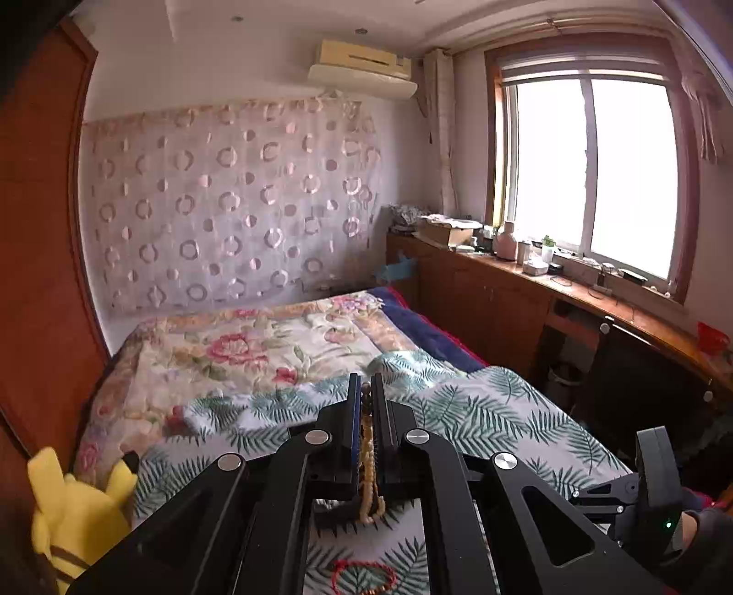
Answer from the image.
* **the surface at x=379, y=246 → the surface at x=512, y=375 length (meters):** 1.97
* **farther of the surface at x=512, y=375 and the surface at x=388, y=241:** surface at x=388, y=241
* **the surface at x=443, y=290 camera depth (meters):** 1.87
* **Euclidean distance the surface at x=254, y=184 to the surface at x=443, y=290 (meters):** 1.51
* **the surface at x=303, y=246 distance from lens (meters):** 2.07
